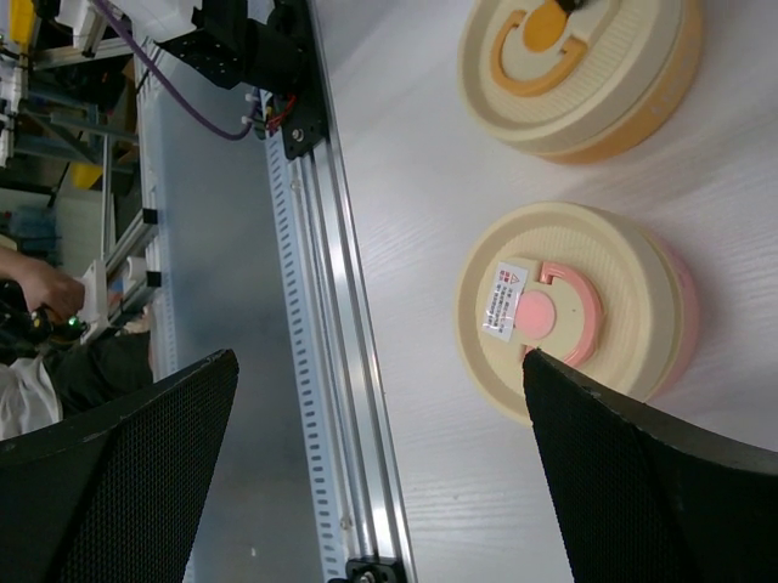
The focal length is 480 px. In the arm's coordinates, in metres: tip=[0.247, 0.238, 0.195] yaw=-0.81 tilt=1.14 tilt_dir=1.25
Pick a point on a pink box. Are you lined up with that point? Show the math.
Pink box: pixel (571, 316)
Going straight down, the gripper lands at: (550, 347)
Gap right in the picture ~ 0.012 m
Gap up in the picture ~ 0.015 m
Picture right, in the arm's axes = (cos(yaw), sin(yaw)) = (cos(-0.81), sin(-0.81)) = (0.689, -0.724)
Picture up, in the arm's axes = (-sin(yaw), cos(yaw)) = (0.724, 0.689)
Move = gap right * picture right + gap up * picture up = 0.012 * (0.689, -0.724) + 0.015 * (0.724, 0.689) = (0.019, 0.002) m
Goal = tip + move = (0.247, 0.238) + (0.019, 0.002) = (0.266, 0.240) m
Length of the move = sqrt(0.019**2 + 0.002**2) = 0.019 m
Lined up (within 0.02 m)? 0.019 < 0.02, so yes
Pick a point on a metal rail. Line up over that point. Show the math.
Metal rail: pixel (330, 305)
Going straight down, the gripper lands at: (550, 347)
Gap right in the picture ~ -0.270 m
Gap up in the picture ~ 0.028 m
Picture right, in the arm's axes = (cos(yaw), sin(yaw)) = (cos(-0.81), sin(-0.81)) = (0.689, -0.724)
Picture up, in the arm's axes = (-sin(yaw), cos(yaw)) = (0.724, 0.689)
Move = gap right * picture right + gap up * picture up = -0.270 * (0.689, -0.724) + 0.028 * (0.724, 0.689) = (-0.166, 0.215) m
Goal = tip + move = (0.247, 0.238) + (-0.166, 0.215) = (0.081, 0.453) m
Length of the move = sqrt((-0.166)**2 + 0.215**2) = 0.272 m
Already lined up (within 0.02 m)? 0.272 >= 0.02, so no
